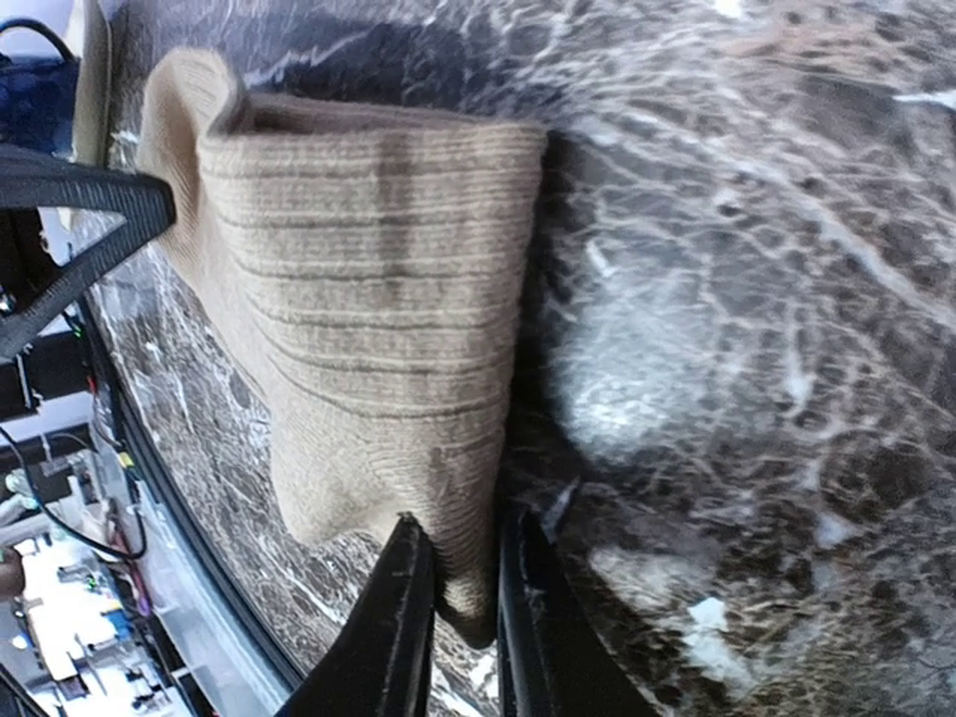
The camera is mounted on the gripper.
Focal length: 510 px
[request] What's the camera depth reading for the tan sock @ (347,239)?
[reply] 6.9 centimetres
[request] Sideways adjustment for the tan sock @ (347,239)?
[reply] left by 1.8 centimetres
